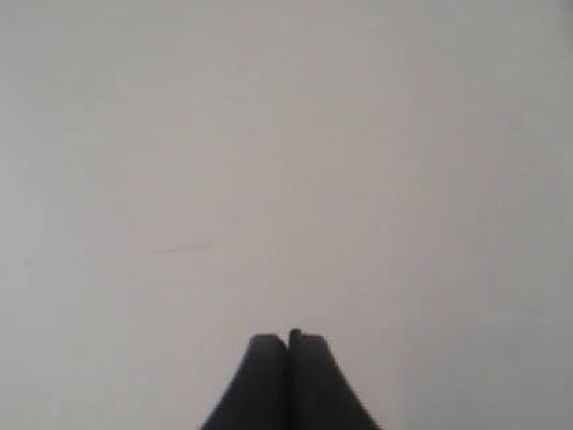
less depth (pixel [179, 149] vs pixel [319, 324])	pixel [319, 324]
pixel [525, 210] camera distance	28.3 cm
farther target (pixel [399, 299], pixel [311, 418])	pixel [399, 299]
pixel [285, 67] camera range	35.3 cm
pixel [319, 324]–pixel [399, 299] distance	3.2 cm
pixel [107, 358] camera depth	24.7 cm
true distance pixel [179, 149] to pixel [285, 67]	7.8 cm
